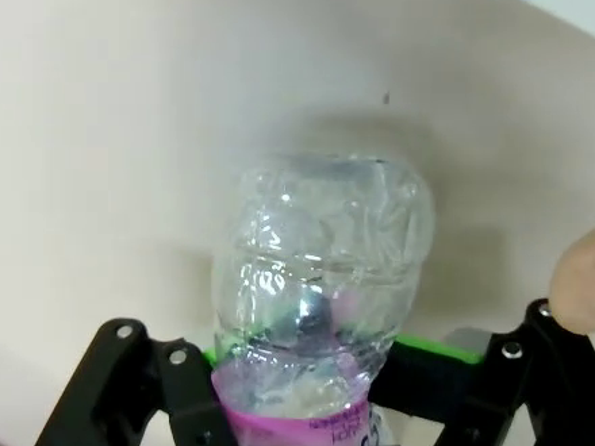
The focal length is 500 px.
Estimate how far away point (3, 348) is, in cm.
18.6
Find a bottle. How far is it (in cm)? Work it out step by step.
Position in the image: (317, 279)
Opposite edges: (216, 262), (403, 321)
Span in pixels = √((403 - 216)² + (321 - 262)²) = 196 px
Physical span ≈ 4.5 cm
Distance = focal length · physical span / span in pixels = 500 · 4.5 / 196 = 11.5 cm
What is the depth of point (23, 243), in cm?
17.5
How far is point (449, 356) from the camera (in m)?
0.103
